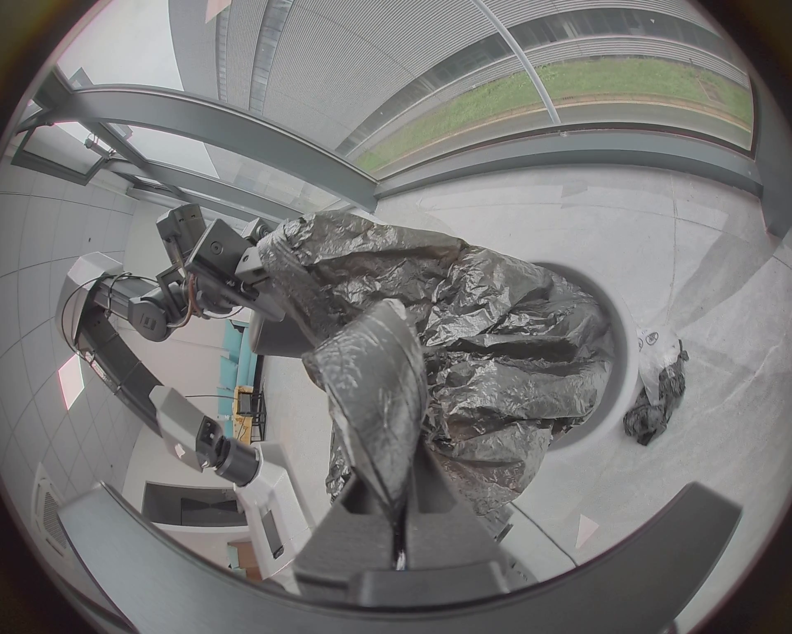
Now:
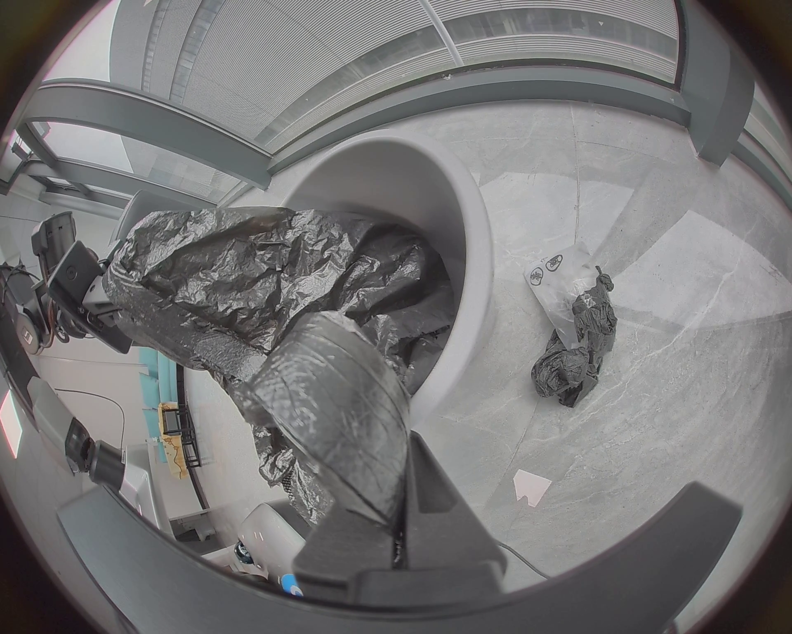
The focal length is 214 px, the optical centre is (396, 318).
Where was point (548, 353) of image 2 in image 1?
[637, 405]
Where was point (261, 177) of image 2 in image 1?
[366, 200]
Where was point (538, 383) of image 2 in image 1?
[627, 426]
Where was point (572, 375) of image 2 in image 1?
[651, 423]
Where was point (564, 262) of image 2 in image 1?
[659, 340]
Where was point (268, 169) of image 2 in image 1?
[375, 194]
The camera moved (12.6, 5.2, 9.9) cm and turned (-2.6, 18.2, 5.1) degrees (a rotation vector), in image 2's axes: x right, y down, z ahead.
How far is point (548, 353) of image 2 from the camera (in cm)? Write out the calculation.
Same point in image 1: (637, 405)
Lens distortion: too large to triangulate
Depth by eye ≈ 21.8 cm
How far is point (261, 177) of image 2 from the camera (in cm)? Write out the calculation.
Same point in image 1: (366, 200)
Lens distortion: too large to triangulate
Depth by eye ≈ 78.2 cm
